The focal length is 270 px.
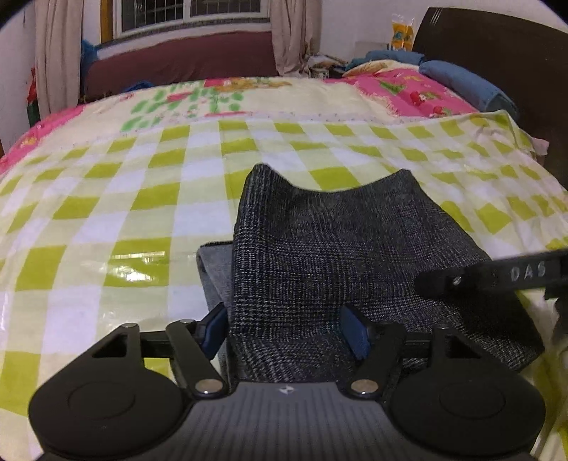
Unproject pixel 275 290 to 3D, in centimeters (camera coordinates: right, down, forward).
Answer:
(-0.7, 2.4, 14.3)

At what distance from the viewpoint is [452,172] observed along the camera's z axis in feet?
1.322

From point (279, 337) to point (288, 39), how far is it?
6.955ft

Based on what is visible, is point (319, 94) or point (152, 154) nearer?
point (152, 154)

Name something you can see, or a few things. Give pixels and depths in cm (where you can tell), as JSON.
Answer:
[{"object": "dark headboard", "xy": [497, 53]}, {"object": "glossy green-and-white checked sheet", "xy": [141, 198], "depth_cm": 27.3}, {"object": "pink quilt", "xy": [419, 92], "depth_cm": 65.0}, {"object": "maroon sofa", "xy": [177, 57], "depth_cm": 147.5}]

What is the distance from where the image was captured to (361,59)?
1144 mm

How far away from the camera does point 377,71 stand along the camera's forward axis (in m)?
0.907

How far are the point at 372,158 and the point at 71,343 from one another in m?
0.441

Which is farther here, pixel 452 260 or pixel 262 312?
pixel 452 260

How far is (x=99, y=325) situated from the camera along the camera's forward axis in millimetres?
148

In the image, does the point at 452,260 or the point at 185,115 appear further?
the point at 185,115

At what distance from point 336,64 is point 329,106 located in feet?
4.695

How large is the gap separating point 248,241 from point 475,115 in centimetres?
75.9

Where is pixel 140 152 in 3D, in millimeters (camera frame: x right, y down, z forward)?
(-247, -157, 377)

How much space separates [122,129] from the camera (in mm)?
468

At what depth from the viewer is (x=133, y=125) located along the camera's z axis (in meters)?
0.488

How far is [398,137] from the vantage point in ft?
1.689

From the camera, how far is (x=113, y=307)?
0.529 ft
